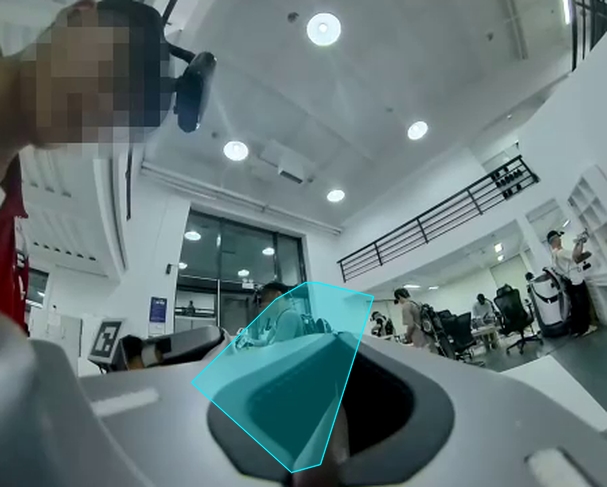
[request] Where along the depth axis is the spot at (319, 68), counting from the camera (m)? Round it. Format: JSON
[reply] {"answer_m": 3.6}
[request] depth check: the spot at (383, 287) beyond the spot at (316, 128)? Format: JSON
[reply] {"answer": true}
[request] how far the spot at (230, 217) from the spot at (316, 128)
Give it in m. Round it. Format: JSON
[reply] {"answer_m": 3.3}
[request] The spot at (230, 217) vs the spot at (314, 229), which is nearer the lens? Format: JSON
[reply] {"answer": "spot at (230, 217)"}
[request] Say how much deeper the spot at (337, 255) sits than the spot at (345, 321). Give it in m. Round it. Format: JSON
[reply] {"answer_m": 1.1}
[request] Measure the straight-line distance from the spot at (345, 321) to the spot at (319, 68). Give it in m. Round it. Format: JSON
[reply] {"answer_m": 6.7}
